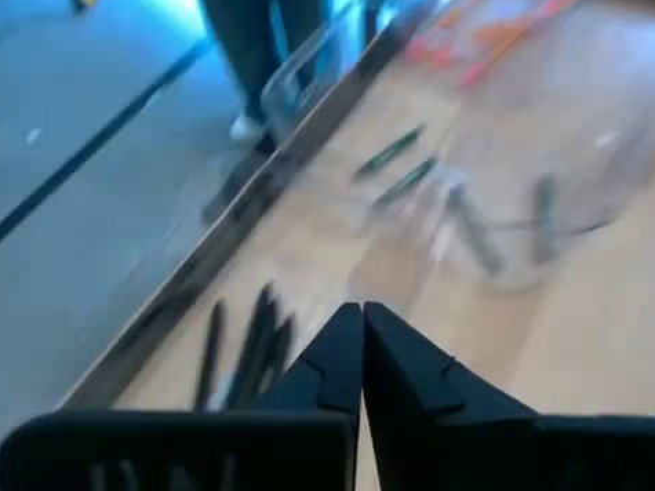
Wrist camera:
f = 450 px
How far is the spot at column 455, row 215 from me, looking through this camera?
[A] 138.5 cm [B] 39.5 cm [C] 60.0 cm [D] 91.1 cm

B

How far is the spot at column 399, row 171 from me, looking through this camera?
[A] 61.7 cm [B] 42.6 cm

B

How far is the spot at column 124, row 40 from me, looking through this camera?
[A] 68.3 cm [B] 144.0 cm [C] 99.2 cm [D] 209.0 cm

D

How far is the spot at column 276, row 255 from me, looking through this camera?
[A] 38.4 cm [B] 82.3 cm [C] 377.5 cm [D] 176.2 cm

A

How far is the spot at column 7, row 57 from me, looking through this camera?
[A] 48.7 cm [B] 100.8 cm [C] 23.5 cm [D] 208.9 cm

D

How far is the spot at column 513, row 39 from me, looking through this camera?
[A] 51.3 cm [B] 107.4 cm

A

From the viewpoint of this shot, is the spot at column 24, row 58 under 100 cm away?
[A] No [B] Yes

A

